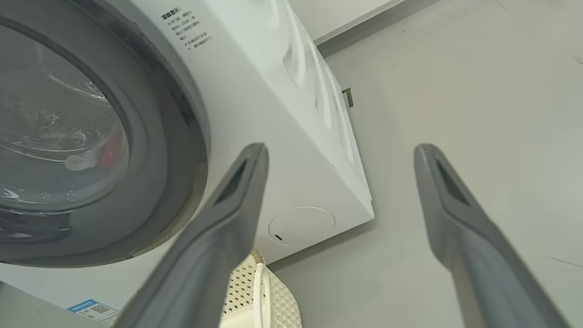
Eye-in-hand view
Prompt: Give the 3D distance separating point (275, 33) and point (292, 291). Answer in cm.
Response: Approximately 39.2 centimeters

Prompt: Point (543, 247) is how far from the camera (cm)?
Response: Approximately 45.6 centimeters

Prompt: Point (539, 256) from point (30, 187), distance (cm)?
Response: Approximately 65.3 centimeters

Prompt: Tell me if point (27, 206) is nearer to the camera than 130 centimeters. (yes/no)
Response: Yes

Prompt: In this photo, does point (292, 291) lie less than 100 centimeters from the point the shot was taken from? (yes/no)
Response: Yes

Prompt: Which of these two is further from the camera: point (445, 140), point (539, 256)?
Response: Point (445, 140)

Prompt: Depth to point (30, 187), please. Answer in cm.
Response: Approximately 51.7 centimeters

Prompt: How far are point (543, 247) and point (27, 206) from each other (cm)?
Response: Approximately 65.5 centimeters

